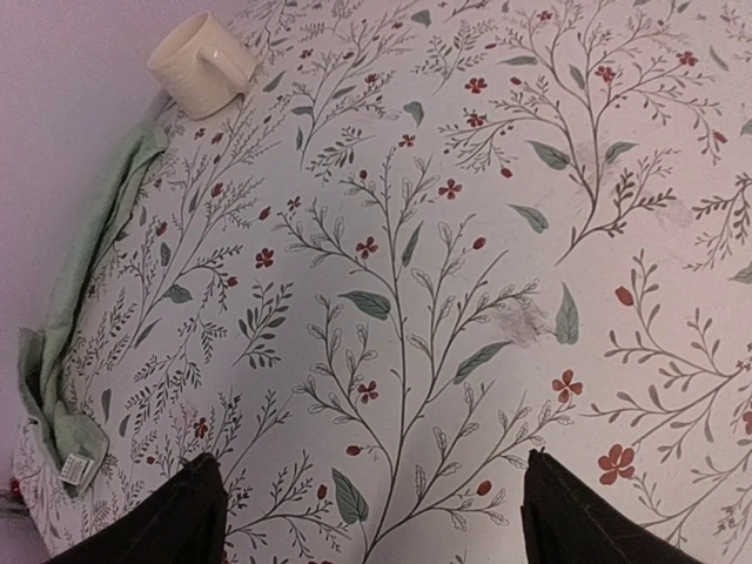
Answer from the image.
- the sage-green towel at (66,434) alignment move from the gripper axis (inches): left: 11.3, down: 6.5
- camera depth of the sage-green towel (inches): 11.0
